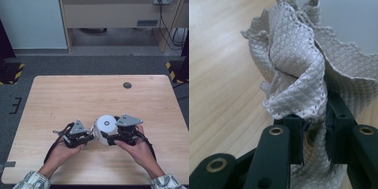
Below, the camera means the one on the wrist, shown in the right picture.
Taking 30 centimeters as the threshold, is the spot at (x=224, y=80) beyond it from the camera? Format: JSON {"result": false}
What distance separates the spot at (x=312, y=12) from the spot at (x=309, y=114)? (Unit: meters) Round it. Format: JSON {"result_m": 0.05}
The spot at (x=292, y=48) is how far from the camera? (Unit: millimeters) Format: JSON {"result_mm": 79}
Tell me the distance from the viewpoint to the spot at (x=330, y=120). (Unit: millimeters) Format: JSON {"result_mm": 80}
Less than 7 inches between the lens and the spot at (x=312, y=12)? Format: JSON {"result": true}
